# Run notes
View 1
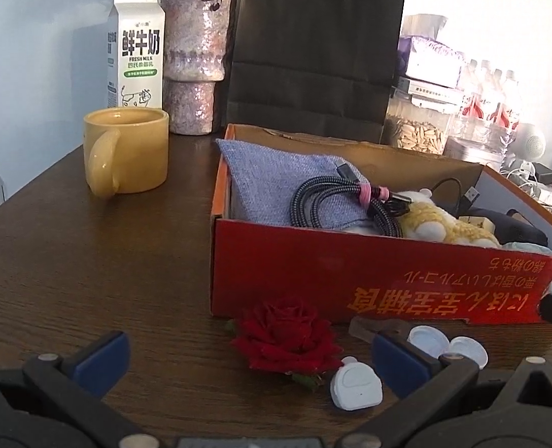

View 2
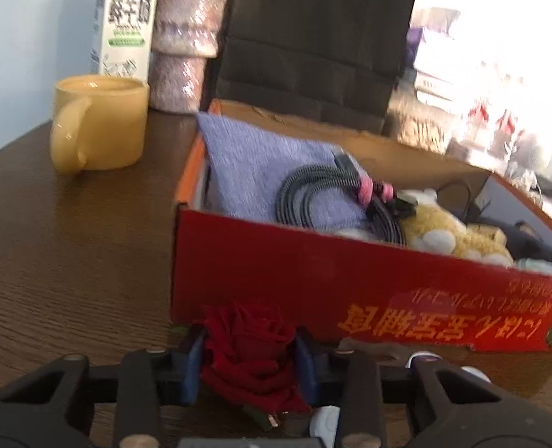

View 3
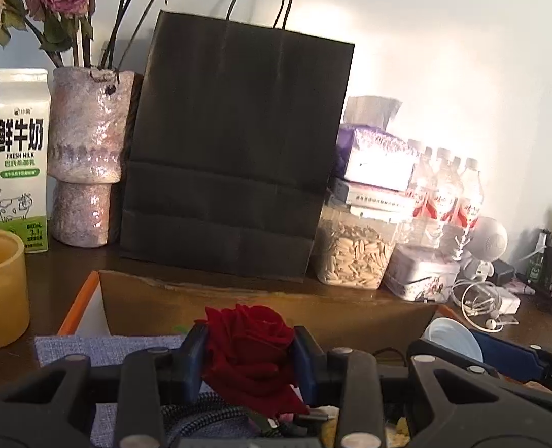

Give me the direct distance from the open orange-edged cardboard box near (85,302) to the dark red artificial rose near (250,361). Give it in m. 0.158
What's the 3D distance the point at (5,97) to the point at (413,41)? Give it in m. 0.598
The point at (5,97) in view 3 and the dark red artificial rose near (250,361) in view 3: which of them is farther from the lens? point at (5,97) in view 3
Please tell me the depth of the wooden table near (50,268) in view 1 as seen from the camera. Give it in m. 0.250
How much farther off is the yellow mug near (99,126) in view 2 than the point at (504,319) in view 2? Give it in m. 0.103
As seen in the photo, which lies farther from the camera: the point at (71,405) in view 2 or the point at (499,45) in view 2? point at (499,45) in view 2
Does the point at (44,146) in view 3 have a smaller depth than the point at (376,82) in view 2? Yep.
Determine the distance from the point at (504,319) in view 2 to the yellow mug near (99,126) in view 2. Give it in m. 0.347
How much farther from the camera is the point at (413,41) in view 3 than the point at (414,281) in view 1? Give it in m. 0.324
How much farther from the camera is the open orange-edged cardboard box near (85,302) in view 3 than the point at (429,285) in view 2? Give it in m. 0.057
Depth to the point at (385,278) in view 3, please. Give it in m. 0.559
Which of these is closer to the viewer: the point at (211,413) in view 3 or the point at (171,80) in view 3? point at (211,413) in view 3
